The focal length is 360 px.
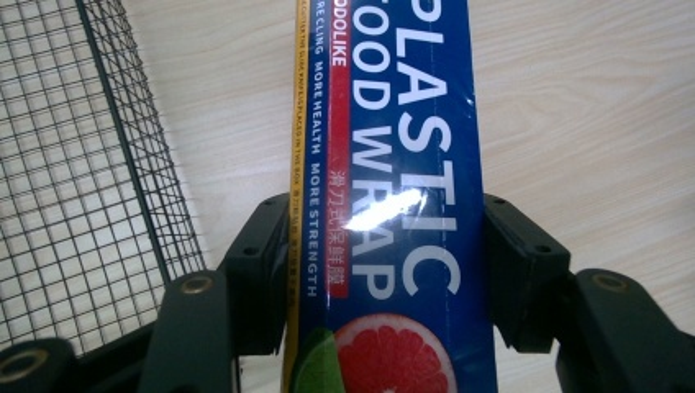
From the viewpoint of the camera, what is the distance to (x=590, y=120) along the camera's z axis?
29.6cm

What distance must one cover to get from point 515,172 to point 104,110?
12.33 inches

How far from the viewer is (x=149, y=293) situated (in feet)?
0.81

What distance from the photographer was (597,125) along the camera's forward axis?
11.67 inches

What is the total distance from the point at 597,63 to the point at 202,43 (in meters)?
0.32

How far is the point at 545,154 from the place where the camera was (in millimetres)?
289

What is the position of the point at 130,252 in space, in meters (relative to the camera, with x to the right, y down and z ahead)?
(-0.153, 0.039, 0.248)

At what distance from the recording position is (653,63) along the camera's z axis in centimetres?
30.6

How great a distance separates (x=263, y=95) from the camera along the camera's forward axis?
266 mm

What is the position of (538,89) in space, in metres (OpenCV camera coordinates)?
(0.158, -0.089, 0.293)

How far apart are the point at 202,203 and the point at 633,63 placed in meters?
0.38

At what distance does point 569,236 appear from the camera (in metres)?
0.29

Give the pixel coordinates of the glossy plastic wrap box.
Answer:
[394,164]

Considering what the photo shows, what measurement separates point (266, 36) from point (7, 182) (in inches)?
8.08

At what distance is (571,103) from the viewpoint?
0.968 feet

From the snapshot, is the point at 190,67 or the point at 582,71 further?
the point at 582,71

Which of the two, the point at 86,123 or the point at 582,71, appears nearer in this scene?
the point at 86,123
